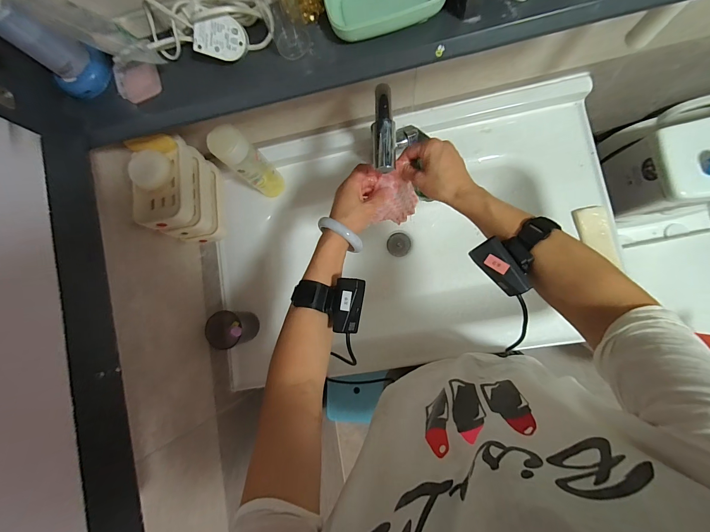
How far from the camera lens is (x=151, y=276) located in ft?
1.616

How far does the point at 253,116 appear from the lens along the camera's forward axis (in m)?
0.579

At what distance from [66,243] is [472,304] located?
0.702 meters

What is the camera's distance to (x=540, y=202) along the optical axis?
2.116ft

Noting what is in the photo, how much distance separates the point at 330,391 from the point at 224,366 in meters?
0.530

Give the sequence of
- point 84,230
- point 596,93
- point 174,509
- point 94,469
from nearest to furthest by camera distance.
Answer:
point 94,469 < point 84,230 < point 174,509 < point 596,93

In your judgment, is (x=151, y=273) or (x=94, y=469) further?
(x=151, y=273)

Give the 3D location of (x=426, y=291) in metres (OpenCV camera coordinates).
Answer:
(0.178, 0.064, 0.781)

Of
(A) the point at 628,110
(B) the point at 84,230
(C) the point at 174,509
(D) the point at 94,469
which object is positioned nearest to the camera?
(D) the point at 94,469

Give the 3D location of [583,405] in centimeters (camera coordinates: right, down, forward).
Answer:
(24.4, 14.9, 33.5)

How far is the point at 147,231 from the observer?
50.6 cm

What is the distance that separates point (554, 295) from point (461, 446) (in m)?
0.191

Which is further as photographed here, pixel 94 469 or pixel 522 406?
pixel 522 406

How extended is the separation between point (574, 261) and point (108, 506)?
0.500 m

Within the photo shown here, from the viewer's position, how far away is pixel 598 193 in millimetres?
604

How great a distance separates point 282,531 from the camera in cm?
23.8

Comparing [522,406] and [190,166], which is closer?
[522,406]

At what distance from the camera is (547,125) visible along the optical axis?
2.102 ft

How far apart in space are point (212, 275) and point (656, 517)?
2.247 feet

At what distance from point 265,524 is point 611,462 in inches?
10.64

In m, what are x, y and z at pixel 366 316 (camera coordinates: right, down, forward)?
(0.030, 0.128, 0.803)

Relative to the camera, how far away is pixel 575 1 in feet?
1.081

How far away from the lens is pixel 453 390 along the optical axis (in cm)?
43.3
